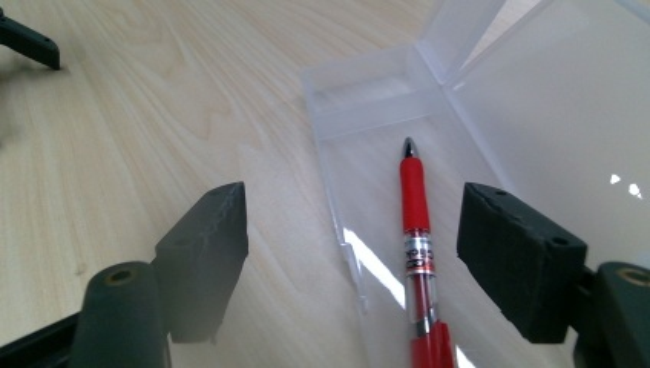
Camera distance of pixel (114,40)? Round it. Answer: 11 in.
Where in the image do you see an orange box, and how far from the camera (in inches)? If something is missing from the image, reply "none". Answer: none
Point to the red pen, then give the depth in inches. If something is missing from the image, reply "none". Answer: (414,223), 6 in
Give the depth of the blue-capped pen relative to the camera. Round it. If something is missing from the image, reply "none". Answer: none
